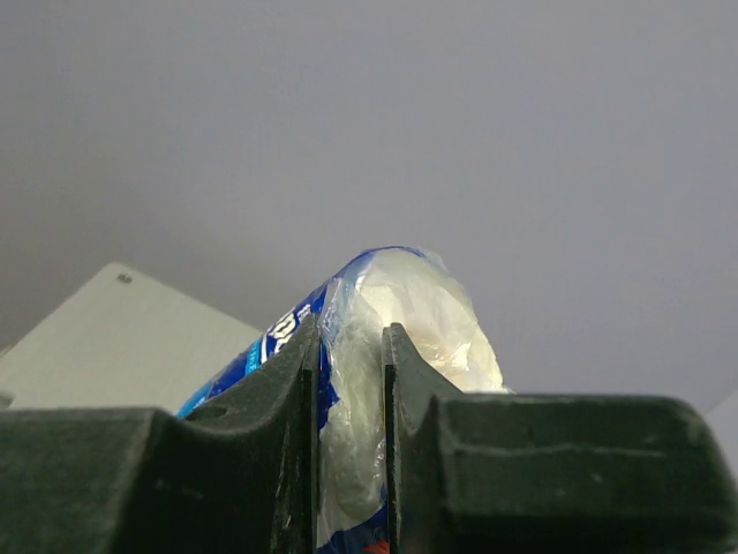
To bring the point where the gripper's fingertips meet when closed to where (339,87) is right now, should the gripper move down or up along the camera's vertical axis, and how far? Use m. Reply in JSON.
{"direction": "up", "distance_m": 0.185}

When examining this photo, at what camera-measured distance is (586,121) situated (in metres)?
0.422

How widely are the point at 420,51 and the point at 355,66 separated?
0.191 ft

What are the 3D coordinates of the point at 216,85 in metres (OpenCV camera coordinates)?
(-0.145, -0.168, 0.404)

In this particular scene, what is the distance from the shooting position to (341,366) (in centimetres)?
12.7

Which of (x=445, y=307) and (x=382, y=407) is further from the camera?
(x=445, y=307)

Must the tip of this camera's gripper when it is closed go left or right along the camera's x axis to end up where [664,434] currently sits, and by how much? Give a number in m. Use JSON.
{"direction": "right", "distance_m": 0.024}

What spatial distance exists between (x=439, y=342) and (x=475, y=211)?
325 millimetres

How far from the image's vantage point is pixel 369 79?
1.329 feet

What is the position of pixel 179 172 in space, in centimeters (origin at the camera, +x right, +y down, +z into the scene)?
(-19.2, -9.8, 43.6)

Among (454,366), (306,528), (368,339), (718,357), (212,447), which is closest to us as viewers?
(212,447)

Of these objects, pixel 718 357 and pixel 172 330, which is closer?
pixel 172 330

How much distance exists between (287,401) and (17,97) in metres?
0.473

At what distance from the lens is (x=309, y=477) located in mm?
107

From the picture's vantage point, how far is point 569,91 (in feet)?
1.343

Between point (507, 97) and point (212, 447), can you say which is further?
point (507, 97)

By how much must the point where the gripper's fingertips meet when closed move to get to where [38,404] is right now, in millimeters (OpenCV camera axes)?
(-207, 64, 128)

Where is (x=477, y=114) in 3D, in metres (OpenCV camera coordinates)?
(0.093, -0.148, 0.421)

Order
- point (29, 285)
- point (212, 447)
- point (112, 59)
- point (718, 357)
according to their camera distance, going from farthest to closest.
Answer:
point (718, 357) → point (29, 285) → point (112, 59) → point (212, 447)

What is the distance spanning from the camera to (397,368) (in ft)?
0.327

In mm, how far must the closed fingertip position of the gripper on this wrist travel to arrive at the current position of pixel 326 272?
345

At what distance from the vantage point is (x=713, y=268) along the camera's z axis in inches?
19.61

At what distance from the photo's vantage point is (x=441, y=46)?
39.3 centimetres

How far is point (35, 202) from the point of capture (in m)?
0.441

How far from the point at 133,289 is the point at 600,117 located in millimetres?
457

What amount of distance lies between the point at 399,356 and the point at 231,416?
0.046m
